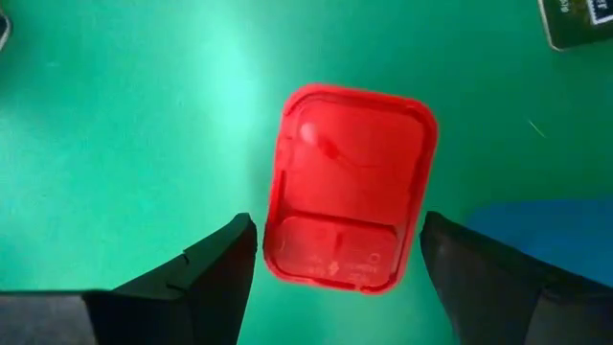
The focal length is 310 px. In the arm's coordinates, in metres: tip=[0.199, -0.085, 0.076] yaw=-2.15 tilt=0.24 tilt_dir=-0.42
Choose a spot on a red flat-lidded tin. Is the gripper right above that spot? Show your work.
Red flat-lidded tin: at (350, 187)
Where the gripper would land: (338, 229)
Offset right in the image ≈ 0.003 m
Offset up in the image ≈ 0.015 m
Image right, in the arm's axes = (cos(yaw), sin(yaw)) = (cos(-2.15), sin(-2.15)) = (-0.547, -0.837)
Image up, in the arm's axes = (-sin(yaw), cos(yaw)) = (0.837, -0.547)
Move = offset right · image right + offset up · image up = 0.003 · (-0.547, -0.837) + 0.015 · (0.837, -0.547) = (0.011, -0.011) m
Goal = tip + move = (0.199, -0.085) + (0.011, -0.011) = (0.210, -0.096) m
Length of the move = √(0.011² + (-0.011)²) = 0.016 m
Lined up (within 0.02 m)? 0.016 < 0.02, so yes
